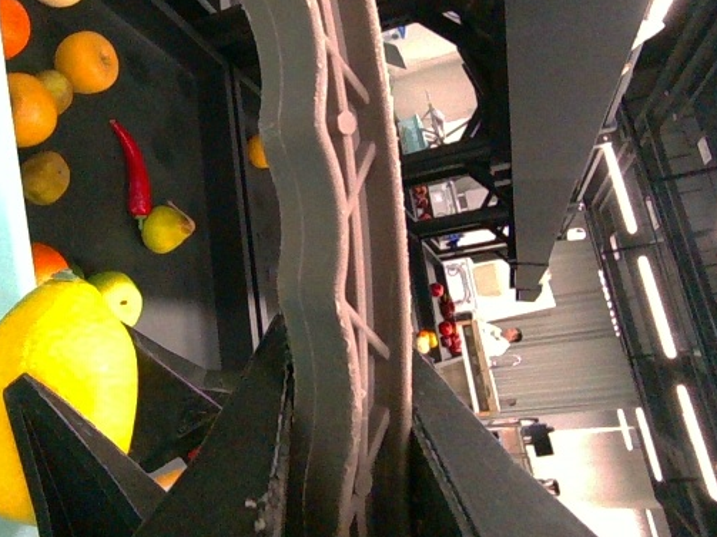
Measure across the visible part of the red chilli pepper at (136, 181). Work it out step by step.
Physical size ≈ 13.8 cm
Edge pixels: (125, 127), (143, 216)
Size in the image = √((143 - 125)² + (216 - 127)²) = 91 px
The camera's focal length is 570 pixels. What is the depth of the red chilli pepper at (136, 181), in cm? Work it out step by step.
Depth = focal length · physical size / size in the image = 570 · 13.8 / 91 = 86.4 cm
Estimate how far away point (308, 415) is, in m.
0.07
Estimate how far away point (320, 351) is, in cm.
6.8
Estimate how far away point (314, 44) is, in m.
0.07
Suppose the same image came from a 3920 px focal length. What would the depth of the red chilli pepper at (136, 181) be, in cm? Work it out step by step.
Depth = focal length · physical size / size in the image = 3920 · 13.8 / 91 = 594.5 cm
